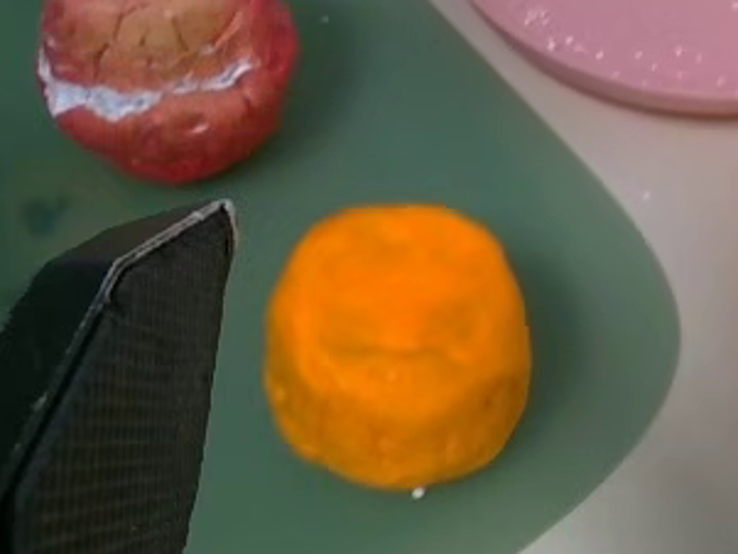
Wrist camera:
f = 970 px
### is the surface at (420, 535) further away than 0.5 meters from cam
Options: Yes | No
No

### For the log: distance between the surface at (677, 398) and the surface at (550, 498)?
Options: 0.025 meters | 0.047 meters
0.047 meters

### In this photo, does the surface at (376, 540) lie less than 0.1 meters from the point the shot was taken from?
Options: No | Yes
No

### Tell me whether the surface at (677, 398) is closer to the camera than the surface at (425, 376).
Options: Yes | No
No

